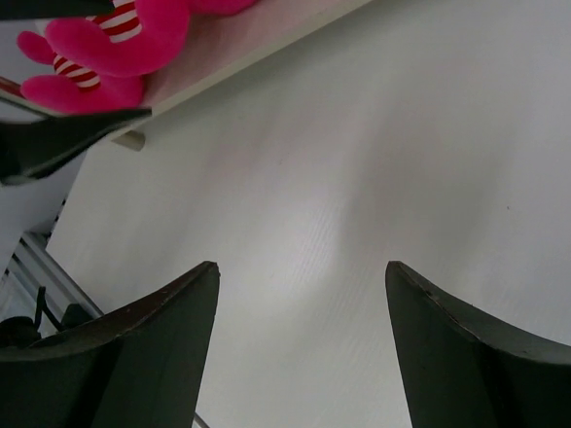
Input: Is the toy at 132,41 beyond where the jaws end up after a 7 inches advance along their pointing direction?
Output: yes
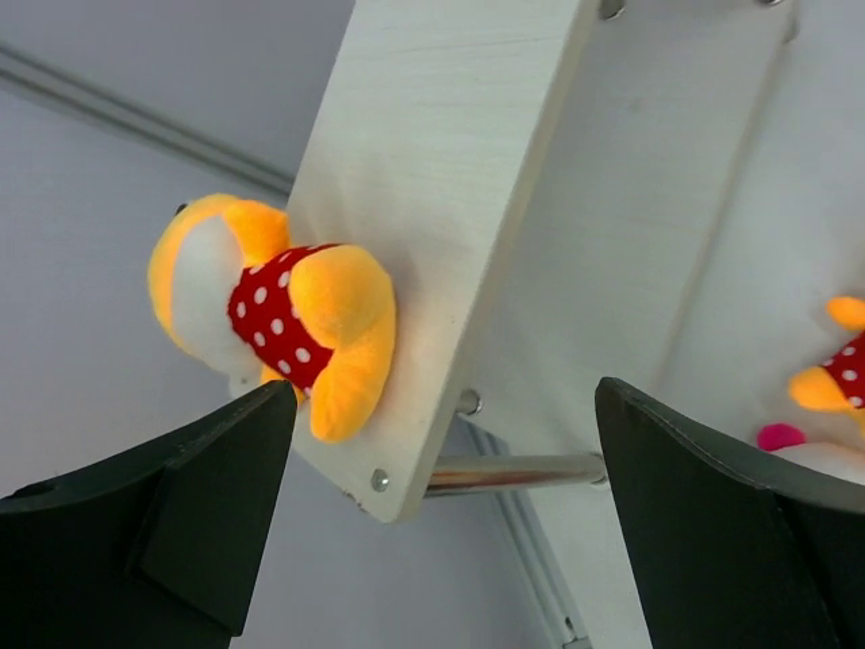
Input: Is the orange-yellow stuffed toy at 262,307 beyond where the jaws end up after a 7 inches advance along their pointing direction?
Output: no
